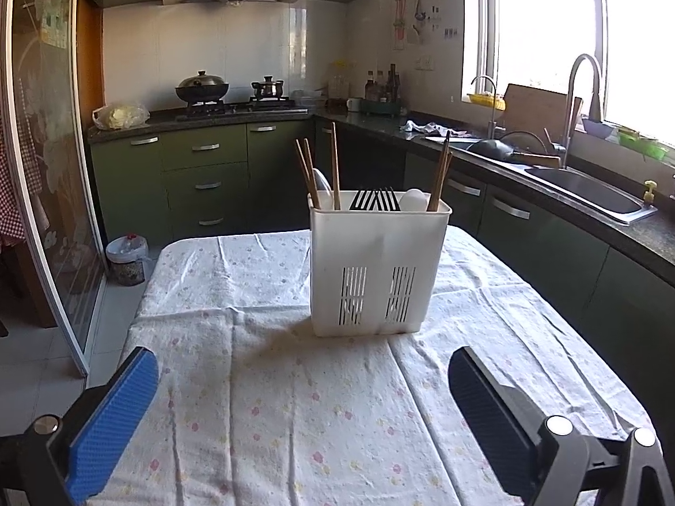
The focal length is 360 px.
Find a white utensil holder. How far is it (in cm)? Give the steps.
Location: (376, 267)
Edge pixels: (311, 263), (438, 263)
Apparent size = 438 − 311 = 127 px
Real size ≈ 13.5 cm
Depth = focal length × real size ÷ apparent size = 360 × 13.5 ÷ 127 = 38.3 cm
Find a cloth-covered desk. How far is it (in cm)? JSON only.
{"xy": [293, 451], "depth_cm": 26.8}
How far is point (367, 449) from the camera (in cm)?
26.9
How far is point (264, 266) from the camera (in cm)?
54.7
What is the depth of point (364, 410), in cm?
30.8
